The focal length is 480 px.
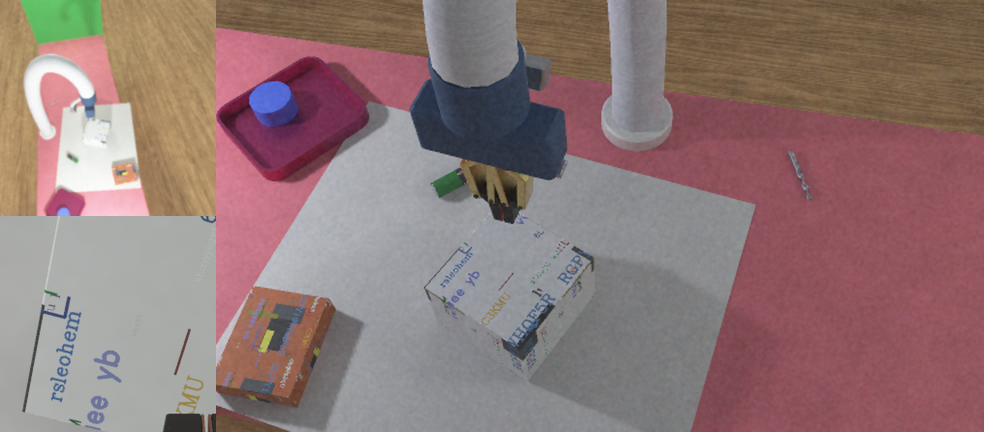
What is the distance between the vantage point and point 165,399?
22.9 cm

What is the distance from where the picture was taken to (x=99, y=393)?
232mm

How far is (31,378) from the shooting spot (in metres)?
0.234

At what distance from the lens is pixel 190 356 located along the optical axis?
21.9 cm
